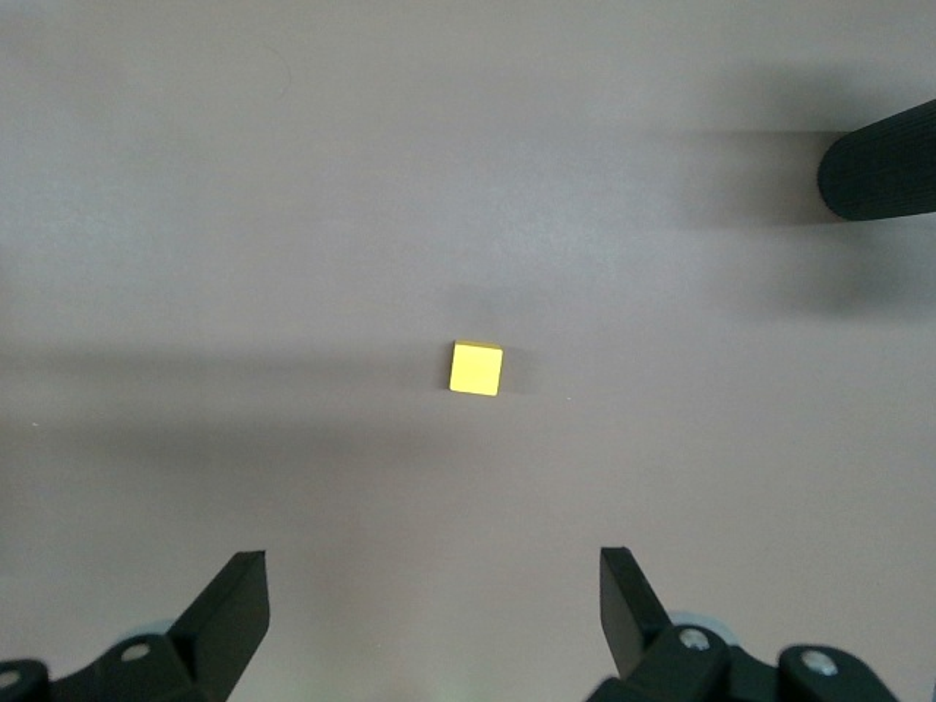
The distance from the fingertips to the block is 16.9 in.
